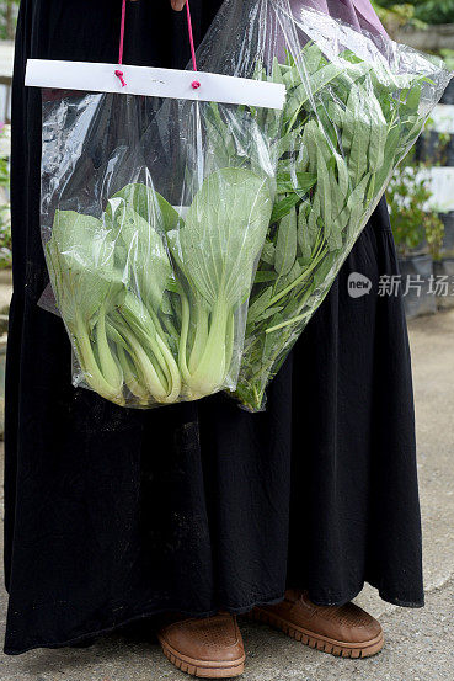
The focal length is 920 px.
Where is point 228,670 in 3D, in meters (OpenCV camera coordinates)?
(0.00, 0.61, 1.76)

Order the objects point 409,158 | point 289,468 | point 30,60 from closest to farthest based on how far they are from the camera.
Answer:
point 30,60
point 289,468
point 409,158

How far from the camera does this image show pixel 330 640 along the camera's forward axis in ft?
6.20

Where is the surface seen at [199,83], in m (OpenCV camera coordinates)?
(-0.04, -0.42, 1.47)

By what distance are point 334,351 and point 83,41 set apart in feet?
2.46

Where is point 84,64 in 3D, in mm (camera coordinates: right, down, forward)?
(-226, -437, 1433)

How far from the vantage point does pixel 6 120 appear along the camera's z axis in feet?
17.8

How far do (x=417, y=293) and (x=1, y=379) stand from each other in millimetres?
3061

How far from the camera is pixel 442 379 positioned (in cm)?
413

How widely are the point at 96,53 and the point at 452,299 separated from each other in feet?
14.6

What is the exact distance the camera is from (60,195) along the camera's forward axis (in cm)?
149

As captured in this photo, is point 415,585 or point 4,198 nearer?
point 415,585

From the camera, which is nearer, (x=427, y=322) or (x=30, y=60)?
(x=30, y=60)

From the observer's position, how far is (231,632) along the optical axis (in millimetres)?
1812

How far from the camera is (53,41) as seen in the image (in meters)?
1.66

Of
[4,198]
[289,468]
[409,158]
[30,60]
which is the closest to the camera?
[30,60]

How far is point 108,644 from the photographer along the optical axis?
6.29 feet

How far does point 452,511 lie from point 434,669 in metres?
0.89

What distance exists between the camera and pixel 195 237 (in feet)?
4.73

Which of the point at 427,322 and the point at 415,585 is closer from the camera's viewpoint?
the point at 415,585

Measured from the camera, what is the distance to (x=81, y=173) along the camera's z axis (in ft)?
4.89

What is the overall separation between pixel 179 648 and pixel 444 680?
0.51m

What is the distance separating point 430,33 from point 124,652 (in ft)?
25.1
